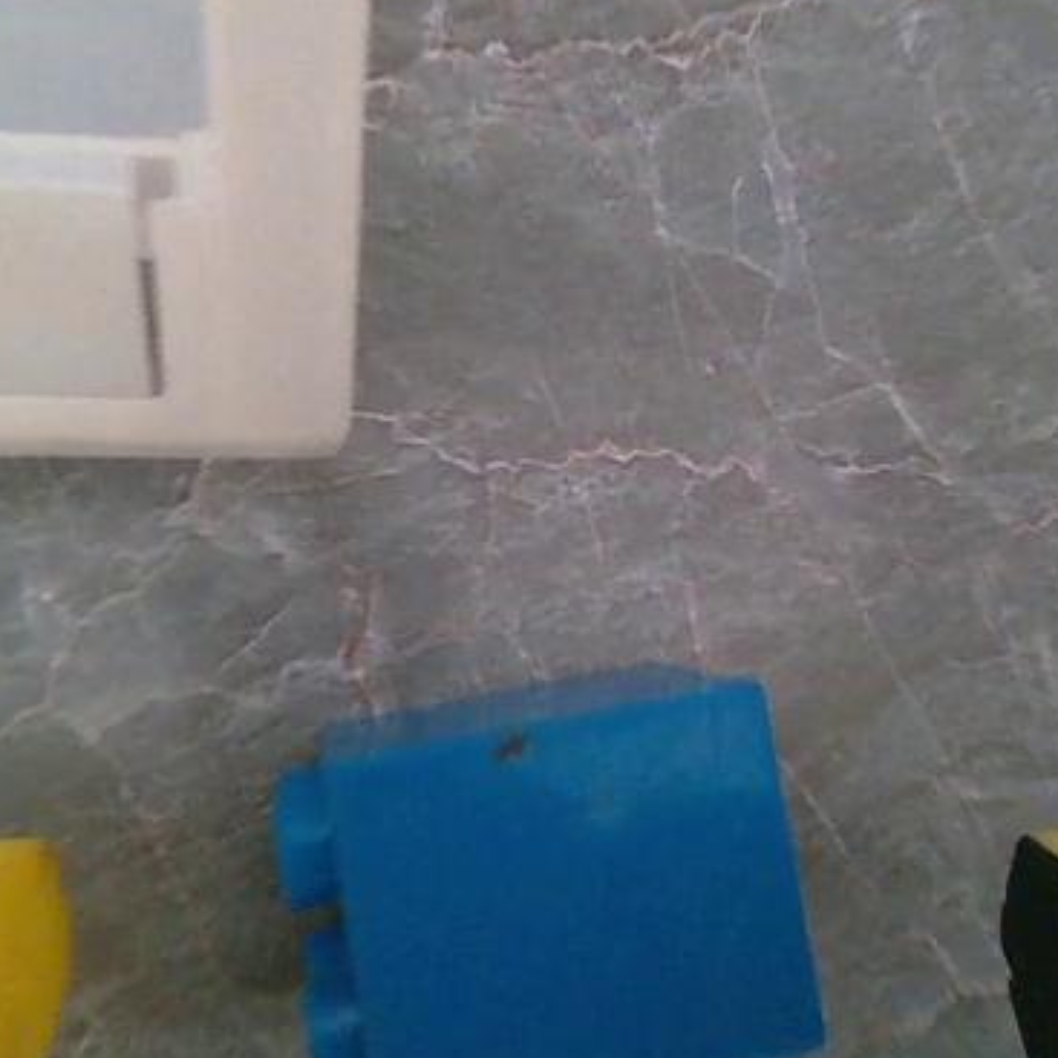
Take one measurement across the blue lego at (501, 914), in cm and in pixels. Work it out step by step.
Actual size ~ 4.4 cm
Edges: (310, 950), (795, 861)
Size in the image = sqrt((795 - 310)**2 + (950 - 861)**2) = 493 px
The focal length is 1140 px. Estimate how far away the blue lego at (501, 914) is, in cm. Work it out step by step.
Depth = focal length * actual size / size in the image = 1140 * 4.4 / 493 = 10.2 cm
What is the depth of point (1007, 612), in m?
0.137
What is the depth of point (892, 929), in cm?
13.0
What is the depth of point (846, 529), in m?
0.135
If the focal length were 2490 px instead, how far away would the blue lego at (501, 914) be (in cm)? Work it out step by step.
Depth = focal length * actual size / size in the image = 2490 * 4.4 / 493 = 22.2 cm
